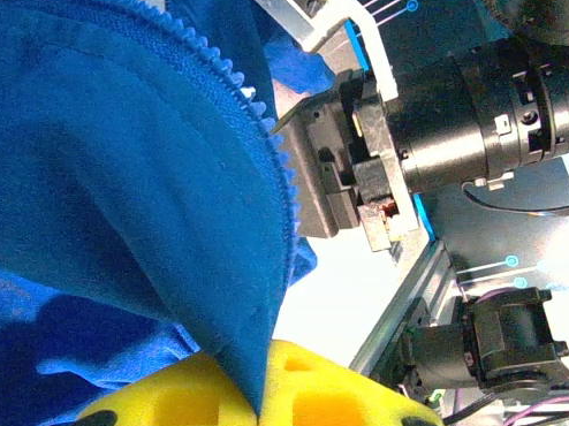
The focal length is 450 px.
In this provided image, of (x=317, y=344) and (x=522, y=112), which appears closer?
(x=522, y=112)

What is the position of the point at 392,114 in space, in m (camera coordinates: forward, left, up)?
(0.196, -0.046, 0.043)

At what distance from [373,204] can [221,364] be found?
0.131 meters

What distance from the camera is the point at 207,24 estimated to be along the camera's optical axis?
0.927 feet

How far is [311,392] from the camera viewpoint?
7.2 centimetres

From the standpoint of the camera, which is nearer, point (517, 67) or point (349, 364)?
point (517, 67)

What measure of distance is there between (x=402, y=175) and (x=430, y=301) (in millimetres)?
473

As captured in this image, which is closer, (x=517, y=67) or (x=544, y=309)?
(x=517, y=67)

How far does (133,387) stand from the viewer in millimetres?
70

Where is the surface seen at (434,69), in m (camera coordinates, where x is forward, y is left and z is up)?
(0.198, -0.065, 0.063)

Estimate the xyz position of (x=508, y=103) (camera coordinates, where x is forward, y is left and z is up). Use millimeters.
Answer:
(184, -89, 44)

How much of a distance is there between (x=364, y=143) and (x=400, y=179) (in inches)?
0.86

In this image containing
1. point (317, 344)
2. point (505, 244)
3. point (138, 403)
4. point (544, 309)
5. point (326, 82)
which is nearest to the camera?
point (138, 403)

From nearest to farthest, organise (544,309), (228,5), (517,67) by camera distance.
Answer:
(517,67) < (228,5) < (544,309)

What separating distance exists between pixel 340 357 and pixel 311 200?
0.219m

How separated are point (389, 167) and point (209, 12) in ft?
0.584

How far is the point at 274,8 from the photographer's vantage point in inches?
7.39

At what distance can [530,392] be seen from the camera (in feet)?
1.316

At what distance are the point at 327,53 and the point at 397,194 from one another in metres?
0.455

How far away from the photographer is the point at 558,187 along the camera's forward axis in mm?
679

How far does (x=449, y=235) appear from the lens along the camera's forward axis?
0.766m

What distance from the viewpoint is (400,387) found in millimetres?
454

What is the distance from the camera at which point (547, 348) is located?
1.267 feet
